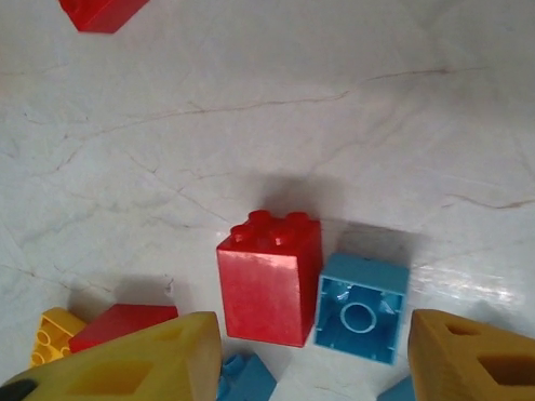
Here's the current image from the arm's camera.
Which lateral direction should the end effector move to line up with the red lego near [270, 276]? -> Left
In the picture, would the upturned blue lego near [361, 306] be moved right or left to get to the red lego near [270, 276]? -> Left
